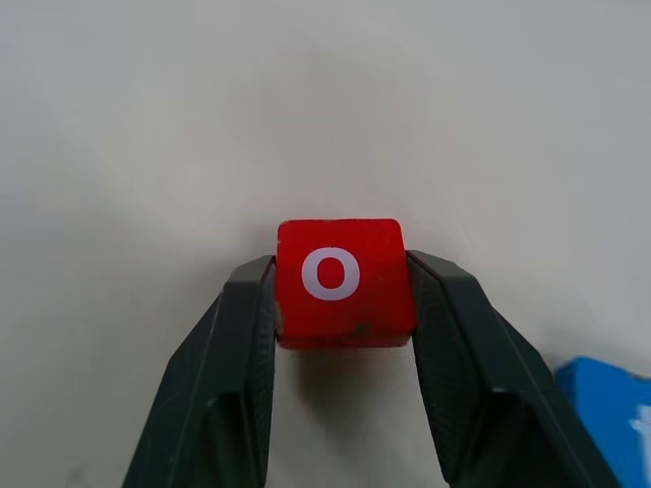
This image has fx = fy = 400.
Q1. The surface at x=168, y=255 and the surface at x=326, y=341: which is further from the camera?
A1. the surface at x=168, y=255

Q2. The surface at x=310, y=249 and the surface at x=472, y=347: which is further from the camera?
A2. the surface at x=310, y=249

Q3. camera to the surface at x=625, y=350 distance pls
Report lengths in mm. Roughly is fine.
A3. 105 mm

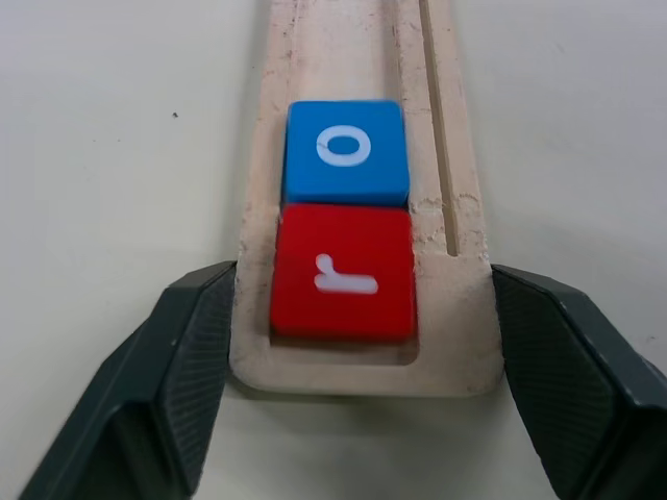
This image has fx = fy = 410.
Q4. The surface at x=430, y=239 and the surface at x=260, y=97: which is further from the camera?
A4. the surface at x=260, y=97

Q5. The surface at x=541, y=225 and the surface at x=501, y=355: which is further from the camera?
A5. the surface at x=541, y=225

Q6. camera to the surface at x=247, y=276 distance pls
Report lengths in mm. Roughly is fine.
A6. 97 mm

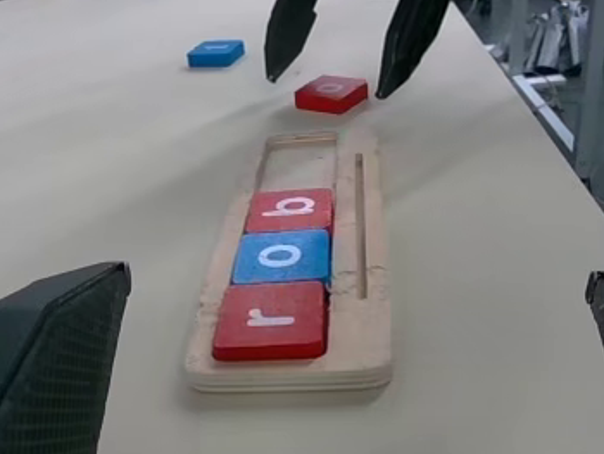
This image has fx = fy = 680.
Q7. The surface at x=371, y=102 and the surface at x=370, y=390: which is further from the camera?
A7. the surface at x=371, y=102

Q8. The surface at x=192, y=118 and the surface at x=218, y=280: which is further from the camera?
A8. the surface at x=192, y=118

Q9. camera to the surface at x=83, y=411 distance pls
Report lengths in mm. Roughly is fine.
A9. 81 mm

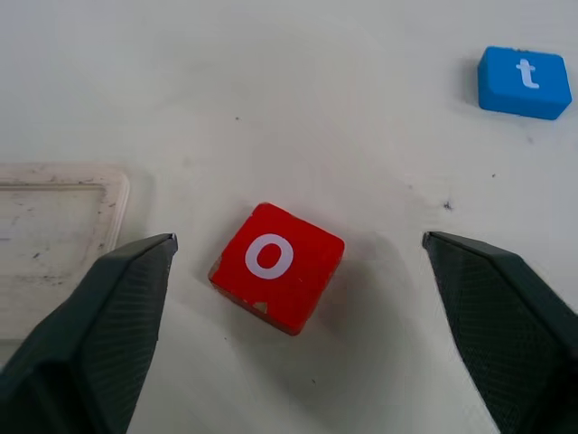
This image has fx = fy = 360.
Q10. The surface at x=227, y=288 and the surface at x=336, y=204: which is further from the camera?
A10. the surface at x=336, y=204

Q11. The surface at x=342, y=229 and the surface at x=163, y=296: which is further from the camera?
A11. the surface at x=342, y=229

Q12. camera to the surface at x=304, y=284 distance pls
Report lengths in mm. Roughly is fine.
A12. 113 mm

